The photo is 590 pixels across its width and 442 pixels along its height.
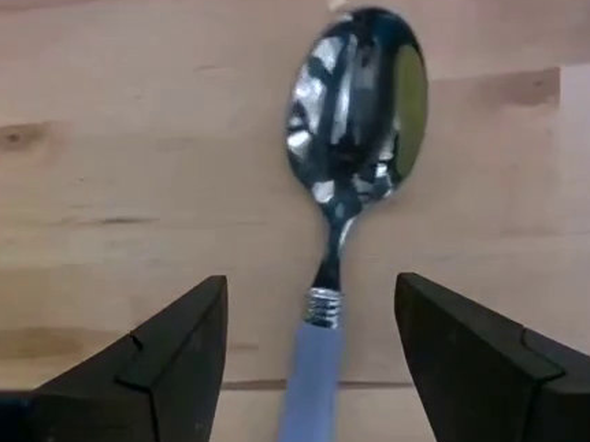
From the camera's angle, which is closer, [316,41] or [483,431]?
[483,431]

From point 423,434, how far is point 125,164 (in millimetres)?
127

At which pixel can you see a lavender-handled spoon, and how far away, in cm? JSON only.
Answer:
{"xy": [352, 130], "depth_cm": 11.8}

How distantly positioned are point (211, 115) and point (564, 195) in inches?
4.07

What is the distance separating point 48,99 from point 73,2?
1.15 inches

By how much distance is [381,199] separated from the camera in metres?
0.124

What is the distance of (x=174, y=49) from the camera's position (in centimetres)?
12.8

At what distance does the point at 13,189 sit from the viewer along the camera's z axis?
138 millimetres

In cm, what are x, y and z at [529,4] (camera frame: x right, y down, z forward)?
(6.2, -5.7, 12.0)

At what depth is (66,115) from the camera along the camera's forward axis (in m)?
0.133

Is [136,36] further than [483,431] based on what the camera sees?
Yes

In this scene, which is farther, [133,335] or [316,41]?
[316,41]

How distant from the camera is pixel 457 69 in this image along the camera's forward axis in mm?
124

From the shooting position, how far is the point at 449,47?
123 mm

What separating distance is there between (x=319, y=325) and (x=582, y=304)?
0.254ft

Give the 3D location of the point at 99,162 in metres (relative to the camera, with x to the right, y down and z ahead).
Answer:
(-0.060, -0.018, 0.135)

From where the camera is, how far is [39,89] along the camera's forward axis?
5.19 inches

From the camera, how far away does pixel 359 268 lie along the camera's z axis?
0.136 m
